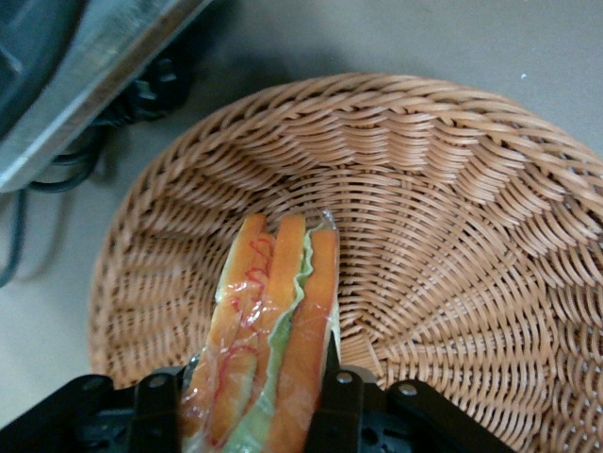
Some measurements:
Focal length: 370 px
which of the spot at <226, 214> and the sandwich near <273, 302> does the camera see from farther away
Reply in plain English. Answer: As for the spot at <226, 214> and the sandwich near <273, 302>, the farther away is the spot at <226, 214>.
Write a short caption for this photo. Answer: Gripper holding a wrapped hot dog over a wicker basket
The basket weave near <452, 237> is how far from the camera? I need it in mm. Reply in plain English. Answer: The distance from the camera to the basket weave near <452, 237> is 190 mm.
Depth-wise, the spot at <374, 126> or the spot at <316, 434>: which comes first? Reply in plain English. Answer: When the spot at <374, 126> and the spot at <316, 434> are compared by distance to the camera, the closer is the spot at <316, 434>.
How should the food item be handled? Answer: Grip it gently so the soft bread isn't squashed and the clear wrapper doesn't tear.
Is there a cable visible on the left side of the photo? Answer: Yes, a dark one.
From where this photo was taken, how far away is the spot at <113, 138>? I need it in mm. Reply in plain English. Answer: The camera is separated from the spot at <113, 138> by 246 mm.
